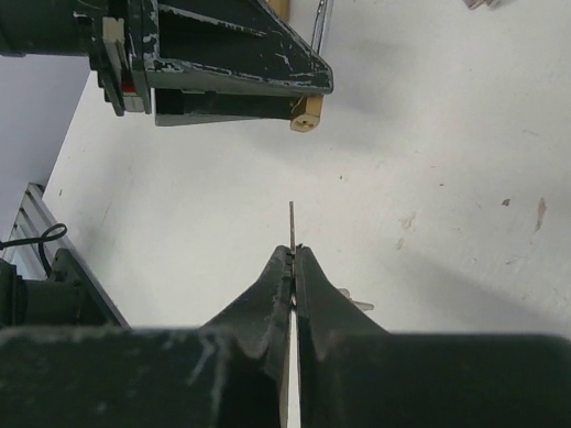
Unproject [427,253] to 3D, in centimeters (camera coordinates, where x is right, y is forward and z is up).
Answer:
(7.7, 22.9, -2.1)

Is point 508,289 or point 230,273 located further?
point 230,273

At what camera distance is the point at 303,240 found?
28.8 centimetres

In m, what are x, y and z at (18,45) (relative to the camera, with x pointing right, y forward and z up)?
(-0.109, 0.175, 0.068)

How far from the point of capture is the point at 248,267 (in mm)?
319

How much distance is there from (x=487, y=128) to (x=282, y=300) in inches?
6.85

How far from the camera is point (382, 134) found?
0.262 metres

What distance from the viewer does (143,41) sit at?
15.1cm

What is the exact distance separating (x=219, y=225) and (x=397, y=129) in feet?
0.540

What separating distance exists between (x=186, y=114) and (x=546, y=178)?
6.88 inches

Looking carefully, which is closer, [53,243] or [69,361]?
[69,361]

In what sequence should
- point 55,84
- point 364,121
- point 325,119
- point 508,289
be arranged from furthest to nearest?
1. point 55,84
2. point 325,119
3. point 364,121
4. point 508,289

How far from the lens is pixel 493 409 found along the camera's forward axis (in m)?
0.031

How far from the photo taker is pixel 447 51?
24.3 centimetres

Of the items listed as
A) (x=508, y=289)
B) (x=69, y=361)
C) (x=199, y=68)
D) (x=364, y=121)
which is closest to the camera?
(x=69, y=361)

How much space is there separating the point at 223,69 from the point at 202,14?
0.030m

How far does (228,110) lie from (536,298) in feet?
0.556

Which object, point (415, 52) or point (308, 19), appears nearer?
point (415, 52)

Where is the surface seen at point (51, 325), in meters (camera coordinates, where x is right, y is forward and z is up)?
(-0.237, 0.439, -0.112)

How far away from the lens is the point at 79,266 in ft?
1.655

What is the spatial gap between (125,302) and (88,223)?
140 millimetres

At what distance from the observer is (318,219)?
0.283 m

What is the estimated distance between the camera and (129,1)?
151 mm
